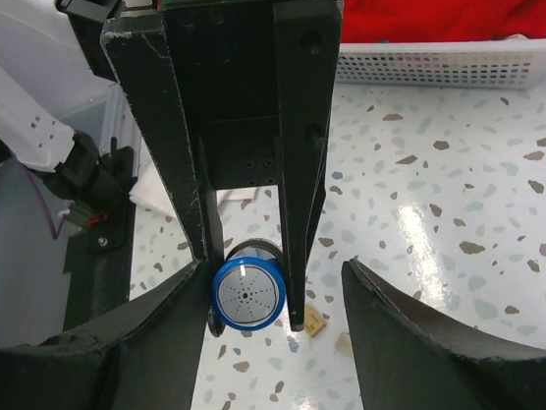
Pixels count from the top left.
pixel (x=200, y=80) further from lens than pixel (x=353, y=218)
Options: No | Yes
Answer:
No
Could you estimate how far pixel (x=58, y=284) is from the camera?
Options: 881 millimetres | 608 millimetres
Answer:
608 millimetres
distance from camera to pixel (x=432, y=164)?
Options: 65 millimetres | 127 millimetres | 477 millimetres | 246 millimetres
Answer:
477 millimetres
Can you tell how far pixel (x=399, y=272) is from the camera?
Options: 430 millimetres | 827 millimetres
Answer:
430 millimetres
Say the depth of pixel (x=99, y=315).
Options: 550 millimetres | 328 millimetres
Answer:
550 millimetres
